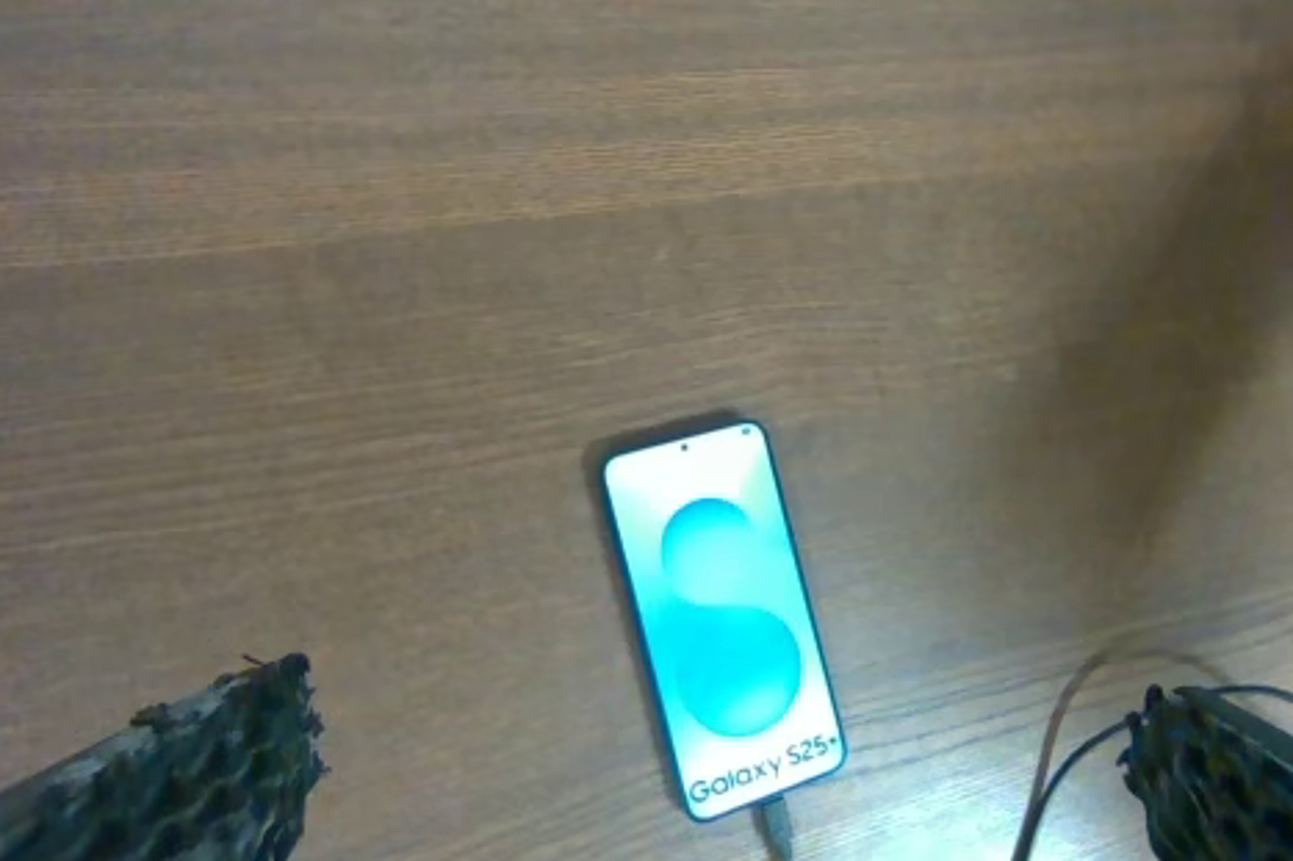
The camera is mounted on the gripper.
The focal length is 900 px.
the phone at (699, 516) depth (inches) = 15
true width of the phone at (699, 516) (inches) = 3
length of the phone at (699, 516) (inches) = 6
